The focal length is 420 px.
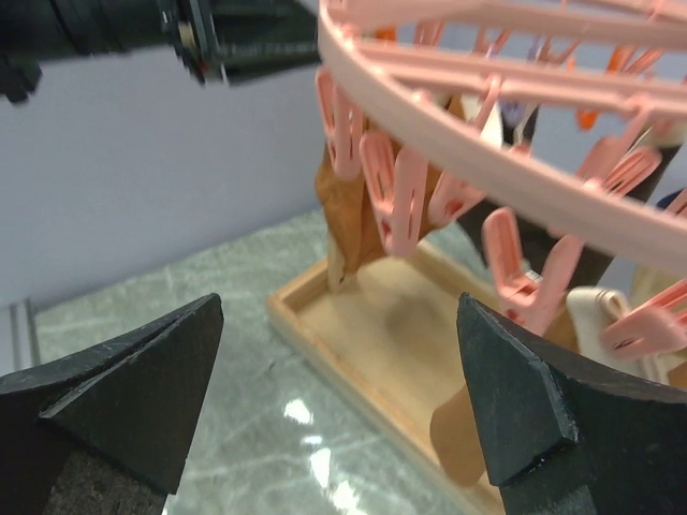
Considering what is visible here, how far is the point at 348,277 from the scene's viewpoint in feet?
1.98

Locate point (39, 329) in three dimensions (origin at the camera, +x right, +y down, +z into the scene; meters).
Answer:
(-0.419, 0.100, 0.558)

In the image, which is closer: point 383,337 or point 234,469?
point 234,469

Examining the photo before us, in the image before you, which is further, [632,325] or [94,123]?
[94,123]

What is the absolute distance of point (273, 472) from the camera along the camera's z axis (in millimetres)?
454

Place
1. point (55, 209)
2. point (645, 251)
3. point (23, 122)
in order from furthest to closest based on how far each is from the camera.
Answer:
point (55, 209), point (23, 122), point (645, 251)

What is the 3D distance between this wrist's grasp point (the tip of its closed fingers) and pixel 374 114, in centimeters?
7.4

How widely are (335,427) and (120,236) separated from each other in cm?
39.6

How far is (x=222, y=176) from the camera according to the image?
2.012ft

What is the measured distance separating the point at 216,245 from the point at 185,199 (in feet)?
0.32

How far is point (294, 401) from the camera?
1.665 ft

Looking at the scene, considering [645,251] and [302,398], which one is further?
[302,398]

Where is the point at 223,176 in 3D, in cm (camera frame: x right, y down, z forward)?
(-18.7, -11.5, 61.4)

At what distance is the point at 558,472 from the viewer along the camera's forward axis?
2.94 inches

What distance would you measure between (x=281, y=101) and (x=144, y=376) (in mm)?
552

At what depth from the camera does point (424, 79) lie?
0.17m

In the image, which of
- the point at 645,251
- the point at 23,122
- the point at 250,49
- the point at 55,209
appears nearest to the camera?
the point at 645,251

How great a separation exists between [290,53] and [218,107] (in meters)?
0.32

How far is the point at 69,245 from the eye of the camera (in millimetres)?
562

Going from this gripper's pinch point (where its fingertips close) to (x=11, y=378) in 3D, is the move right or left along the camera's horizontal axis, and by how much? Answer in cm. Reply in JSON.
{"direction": "left", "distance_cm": 5.7}

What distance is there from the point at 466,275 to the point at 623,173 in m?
0.38

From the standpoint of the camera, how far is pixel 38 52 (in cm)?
23.9

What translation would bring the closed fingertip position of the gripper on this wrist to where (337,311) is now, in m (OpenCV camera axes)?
(-0.015, 0.061, 0.442)

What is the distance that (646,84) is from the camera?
0.595 ft

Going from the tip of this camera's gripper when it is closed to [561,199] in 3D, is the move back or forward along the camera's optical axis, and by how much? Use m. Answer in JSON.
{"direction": "back", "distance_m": 0.026}

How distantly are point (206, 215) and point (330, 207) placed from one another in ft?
1.06

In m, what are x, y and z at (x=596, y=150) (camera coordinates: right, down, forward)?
(0.116, -0.049, 0.198)
